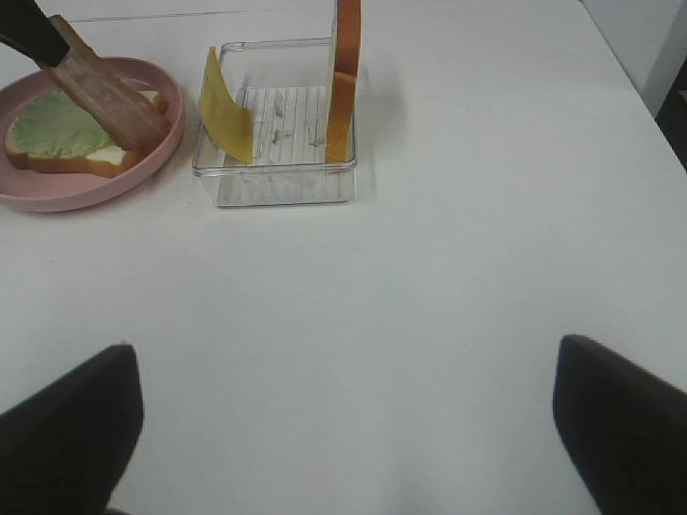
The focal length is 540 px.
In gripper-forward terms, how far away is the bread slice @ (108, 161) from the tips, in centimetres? Roughly 37.2 cm ahead of the tips.
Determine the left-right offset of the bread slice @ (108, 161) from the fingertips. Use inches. 7.8 in left.
